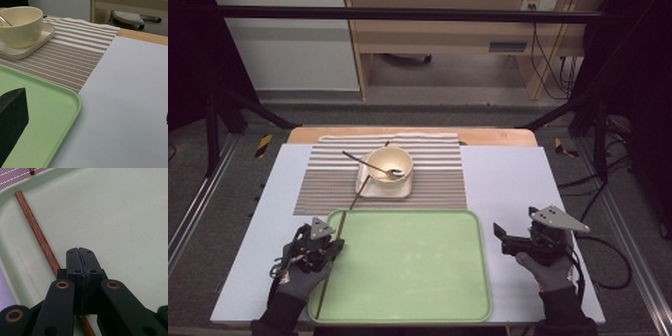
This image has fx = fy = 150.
Taking depth into account, what's the distance between the spot at (130,248) and the thin brown wooden chopstick at (38,232)? Report lengths in m. Reply in plain English. The thin brown wooden chopstick at (38,232) lies at a distance from the spot at (130,248) of about 0.076 metres.
is the thin brown wooden chopstick at (38,232) closer than 0.17 metres to the camera
Answer yes or no. yes
In terms of distance from the camera, does the spot at (130,248) exceed the spot at (163,187)? Answer yes or no. no
please estimate depth for the spot at (70,282)
Report lengths in m. Reply in plain English. The estimated depth of the spot at (70,282) from the camera is 0.070 metres.
